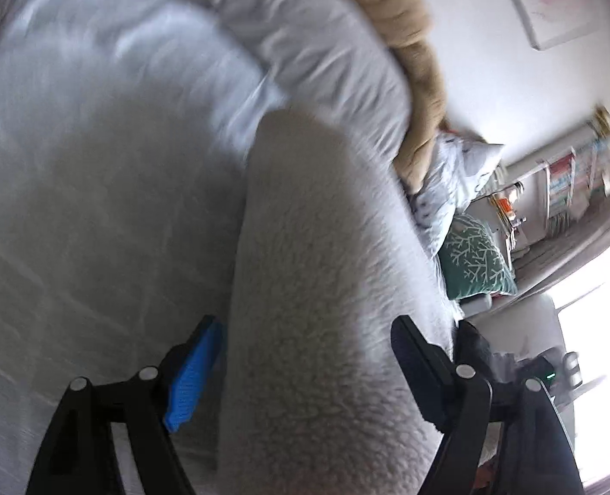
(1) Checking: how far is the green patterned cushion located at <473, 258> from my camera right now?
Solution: 823 mm
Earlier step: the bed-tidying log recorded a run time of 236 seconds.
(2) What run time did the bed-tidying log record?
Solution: 236 seconds
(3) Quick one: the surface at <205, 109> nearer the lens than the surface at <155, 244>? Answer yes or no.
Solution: no
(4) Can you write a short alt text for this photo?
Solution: A gripper reaches towards a soft, fuzzy item on a bed, with pillows and a bookshelf in the background.
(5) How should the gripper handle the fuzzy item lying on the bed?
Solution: Pinch a fold of the soft fabric gently and lift it slowly so it doesn't snag or slip.
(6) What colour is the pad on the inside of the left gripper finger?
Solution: The pad on the left gripper finger is blue.
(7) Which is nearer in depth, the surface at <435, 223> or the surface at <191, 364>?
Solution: the surface at <191, 364>
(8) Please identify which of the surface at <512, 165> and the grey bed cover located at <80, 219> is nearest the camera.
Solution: the grey bed cover located at <80, 219>
